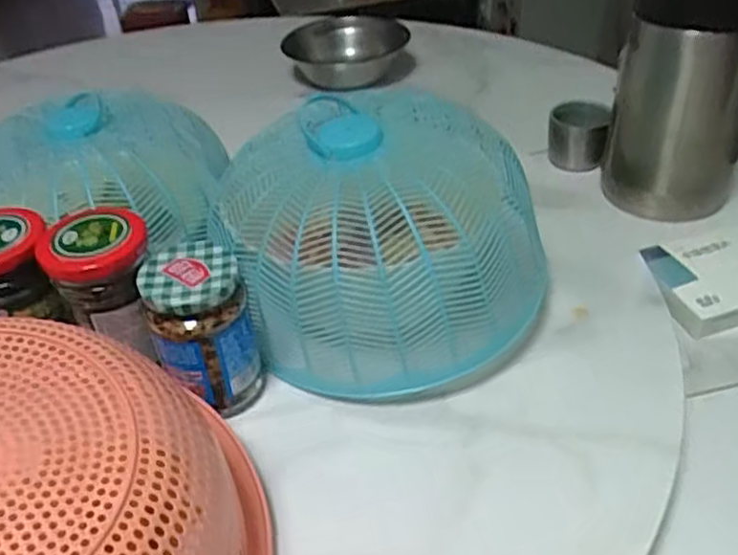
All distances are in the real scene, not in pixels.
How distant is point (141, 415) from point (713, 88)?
51.2cm

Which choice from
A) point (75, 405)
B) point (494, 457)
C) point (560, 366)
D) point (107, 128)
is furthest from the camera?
point (107, 128)

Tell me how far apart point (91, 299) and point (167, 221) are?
25.4 centimetres

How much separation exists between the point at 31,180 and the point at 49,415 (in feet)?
1.323

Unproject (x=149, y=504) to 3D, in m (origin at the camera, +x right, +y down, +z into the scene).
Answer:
(-0.087, 0.090, 0.272)

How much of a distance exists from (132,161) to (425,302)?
0.951 ft

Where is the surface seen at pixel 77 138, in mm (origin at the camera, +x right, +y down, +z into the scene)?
(-237, -113, 567)

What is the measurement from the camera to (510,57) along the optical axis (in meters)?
0.923

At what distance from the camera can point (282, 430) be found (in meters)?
0.441

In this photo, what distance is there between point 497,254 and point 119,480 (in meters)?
0.287

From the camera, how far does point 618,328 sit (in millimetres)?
493

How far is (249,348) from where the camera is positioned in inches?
17.22

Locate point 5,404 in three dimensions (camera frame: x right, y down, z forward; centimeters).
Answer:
(-15.6, 5.4, 29.6)

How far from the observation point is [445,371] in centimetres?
43.7

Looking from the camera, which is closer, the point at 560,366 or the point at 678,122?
the point at 560,366

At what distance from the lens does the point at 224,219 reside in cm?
45.8

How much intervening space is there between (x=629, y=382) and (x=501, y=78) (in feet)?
1.756

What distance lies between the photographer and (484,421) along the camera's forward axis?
433 millimetres

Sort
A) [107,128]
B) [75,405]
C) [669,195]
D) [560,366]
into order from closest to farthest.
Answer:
[75,405] < [560,366] < [107,128] < [669,195]

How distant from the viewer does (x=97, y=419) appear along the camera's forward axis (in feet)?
0.968

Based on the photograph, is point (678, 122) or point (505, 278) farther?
point (678, 122)

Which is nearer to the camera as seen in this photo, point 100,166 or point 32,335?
point 32,335

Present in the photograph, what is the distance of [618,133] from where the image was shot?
635 mm
